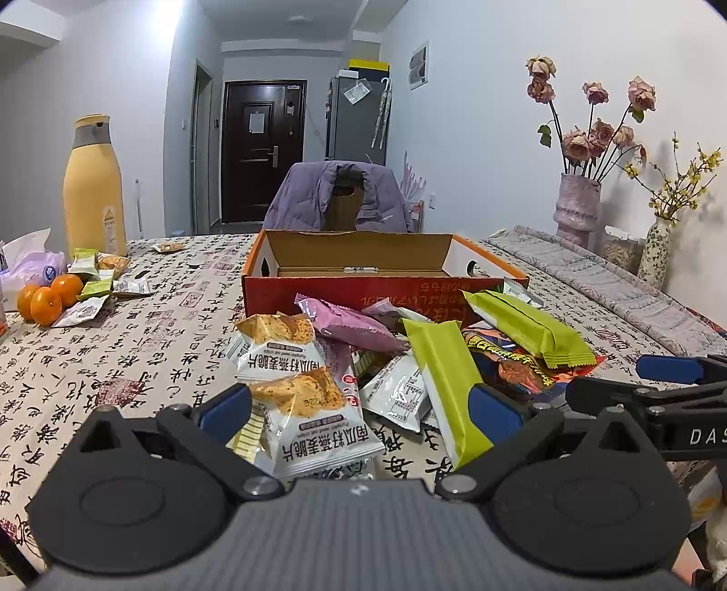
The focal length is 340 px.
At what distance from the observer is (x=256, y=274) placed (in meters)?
0.367

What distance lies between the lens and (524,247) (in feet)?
2.768

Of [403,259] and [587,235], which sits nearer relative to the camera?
[403,259]

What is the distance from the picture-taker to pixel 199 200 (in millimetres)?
3515

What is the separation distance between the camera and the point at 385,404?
9.50 inches

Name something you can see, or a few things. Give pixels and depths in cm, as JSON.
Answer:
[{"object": "green packet", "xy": [450, 387], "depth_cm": 22.1}, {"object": "yellow bottle", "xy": [93, 191], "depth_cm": 47.2}, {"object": "open red cardboard box", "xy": [318, 291], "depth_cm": 32.9}, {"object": "red-orange packet", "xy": [523, 364], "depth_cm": 21.0}, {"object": "purple jacket", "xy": [301, 198], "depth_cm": 129.7}, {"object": "purple packet", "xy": [346, 325], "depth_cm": 25.4}]

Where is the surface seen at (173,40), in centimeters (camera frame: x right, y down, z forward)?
(-155.4, -218.1, 184.4)

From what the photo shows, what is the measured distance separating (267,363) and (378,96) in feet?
10.811

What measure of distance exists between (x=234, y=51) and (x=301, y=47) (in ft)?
3.029

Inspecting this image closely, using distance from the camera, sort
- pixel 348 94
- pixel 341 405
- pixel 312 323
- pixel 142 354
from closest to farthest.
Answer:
pixel 341 405
pixel 312 323
pixel 142 354
pixel 348 94

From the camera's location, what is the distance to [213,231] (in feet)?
13.335

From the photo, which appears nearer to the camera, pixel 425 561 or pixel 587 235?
pixel 425 561

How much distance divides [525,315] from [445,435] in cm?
11.1

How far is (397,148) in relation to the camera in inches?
106.46

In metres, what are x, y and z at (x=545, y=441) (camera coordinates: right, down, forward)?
(0.049, 0.037, 0.075)

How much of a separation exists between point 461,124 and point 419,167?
64.9 centimetres

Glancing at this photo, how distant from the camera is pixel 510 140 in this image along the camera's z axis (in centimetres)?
122.7

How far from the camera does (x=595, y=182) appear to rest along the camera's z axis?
0.711m
